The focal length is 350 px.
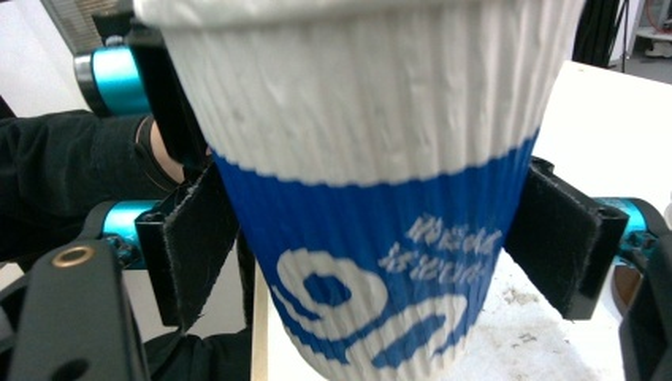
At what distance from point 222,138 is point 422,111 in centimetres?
3.4

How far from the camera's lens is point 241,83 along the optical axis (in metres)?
0.051

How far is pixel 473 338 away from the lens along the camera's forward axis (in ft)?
0.700

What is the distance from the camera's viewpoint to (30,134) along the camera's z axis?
29.5 centimetres

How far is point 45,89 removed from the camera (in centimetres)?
216.6

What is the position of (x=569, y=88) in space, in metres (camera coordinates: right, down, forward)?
(0.349, -0.152, 0.510)

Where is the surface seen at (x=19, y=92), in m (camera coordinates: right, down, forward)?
(-1.953, -0.599, 2.116)

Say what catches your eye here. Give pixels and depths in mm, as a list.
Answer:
- cup [373, 159]: 54 mm

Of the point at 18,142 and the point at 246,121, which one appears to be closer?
the point at 246,121

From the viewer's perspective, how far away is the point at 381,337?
77mm

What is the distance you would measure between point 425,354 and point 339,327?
2.3 centimetres

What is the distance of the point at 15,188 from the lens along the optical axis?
29.7 cm

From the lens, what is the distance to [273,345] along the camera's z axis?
0.780 feet

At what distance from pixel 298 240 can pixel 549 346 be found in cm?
20.5

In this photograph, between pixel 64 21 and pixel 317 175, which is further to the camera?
pixel 64 21

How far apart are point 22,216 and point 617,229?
0.421 metres

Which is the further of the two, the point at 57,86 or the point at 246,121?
the point at 57,86

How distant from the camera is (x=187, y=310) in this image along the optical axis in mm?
80
